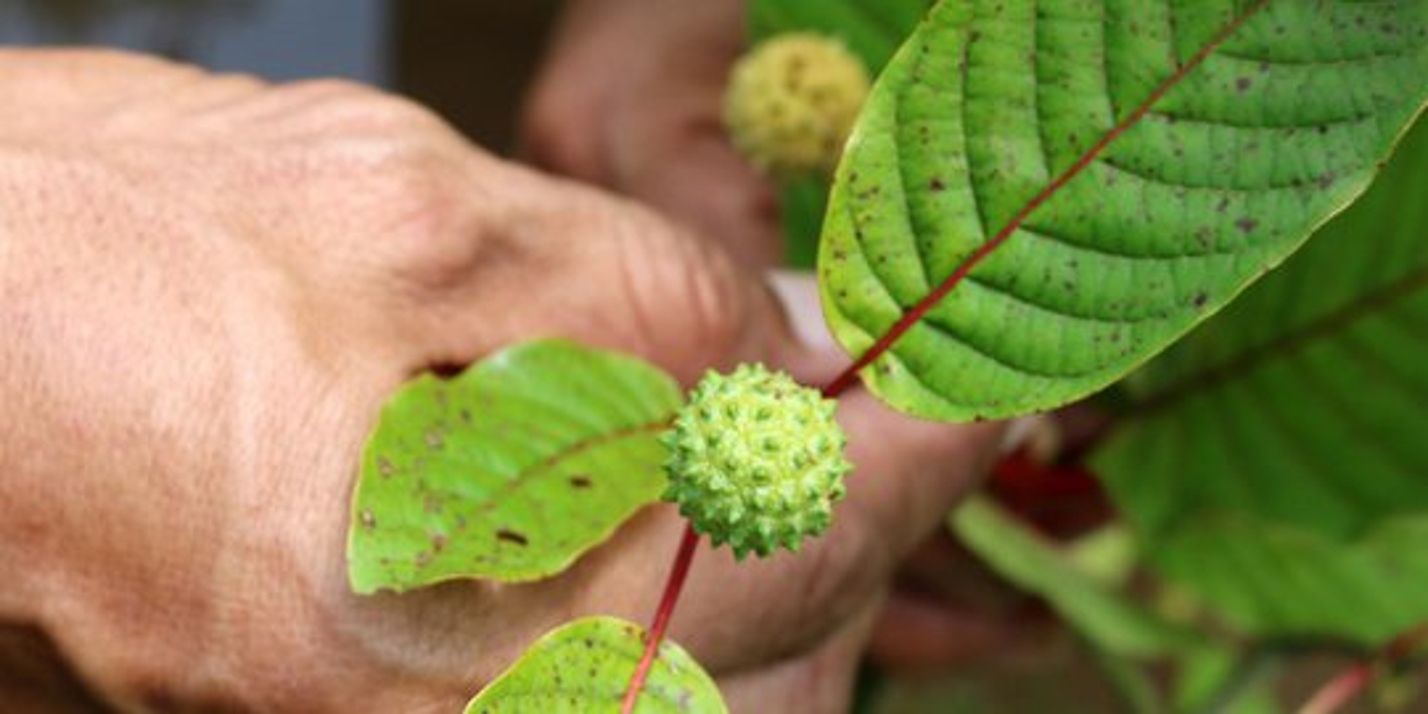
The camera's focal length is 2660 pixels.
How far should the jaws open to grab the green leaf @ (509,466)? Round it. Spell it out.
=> Three centimetres.
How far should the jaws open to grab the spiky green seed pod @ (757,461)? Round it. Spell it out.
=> Two centimetres.
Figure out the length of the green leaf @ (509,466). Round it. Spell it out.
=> Five centimetres.
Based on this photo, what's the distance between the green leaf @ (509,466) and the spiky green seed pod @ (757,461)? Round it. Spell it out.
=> Four centimetres.
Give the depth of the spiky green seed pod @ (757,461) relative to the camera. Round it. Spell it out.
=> Thirty-two centimetres.
